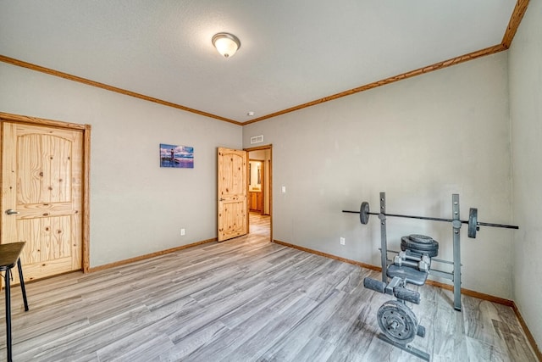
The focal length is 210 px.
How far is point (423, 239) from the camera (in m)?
2.361
